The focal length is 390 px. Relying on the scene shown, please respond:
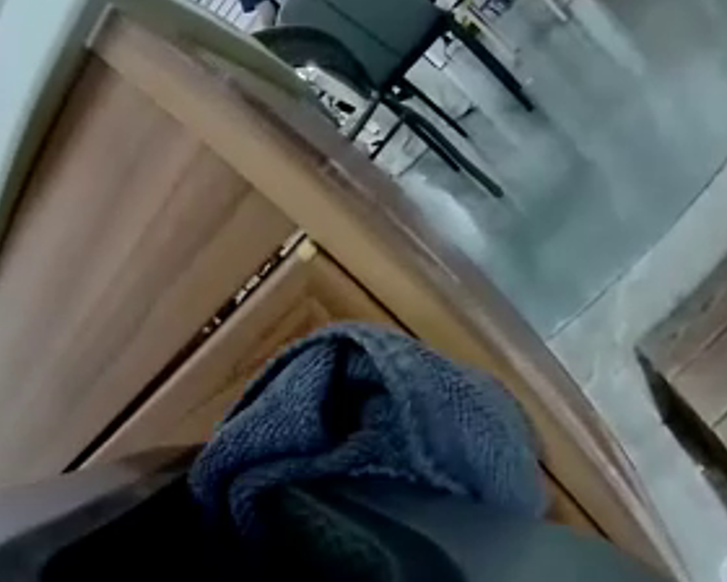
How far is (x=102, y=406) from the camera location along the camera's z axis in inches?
4.56

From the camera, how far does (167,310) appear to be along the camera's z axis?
0.326ft

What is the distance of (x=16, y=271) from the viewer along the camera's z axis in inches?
3.70

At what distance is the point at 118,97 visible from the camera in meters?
0.075

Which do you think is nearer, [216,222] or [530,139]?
[216,222]

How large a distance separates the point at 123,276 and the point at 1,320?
0.066 meters

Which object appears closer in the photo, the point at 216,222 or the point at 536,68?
the point at 216,222

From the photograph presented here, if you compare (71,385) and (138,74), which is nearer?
(138,74)

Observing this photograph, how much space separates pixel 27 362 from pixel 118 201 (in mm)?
84

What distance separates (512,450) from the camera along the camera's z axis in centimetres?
9.1

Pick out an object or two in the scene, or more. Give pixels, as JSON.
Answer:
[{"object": "bunched blue-grey cloth", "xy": [380, 411]}]

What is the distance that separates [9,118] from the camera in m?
0.067

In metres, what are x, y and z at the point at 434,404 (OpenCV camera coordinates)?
(0.017, 0.026, 0.092)

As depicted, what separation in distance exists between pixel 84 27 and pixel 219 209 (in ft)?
0.185

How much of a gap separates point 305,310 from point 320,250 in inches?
0.62

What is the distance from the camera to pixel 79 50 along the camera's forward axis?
0.218ft

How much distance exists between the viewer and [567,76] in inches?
47.73

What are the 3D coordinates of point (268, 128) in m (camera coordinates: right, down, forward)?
(-0.020, -0.037, 0.082)
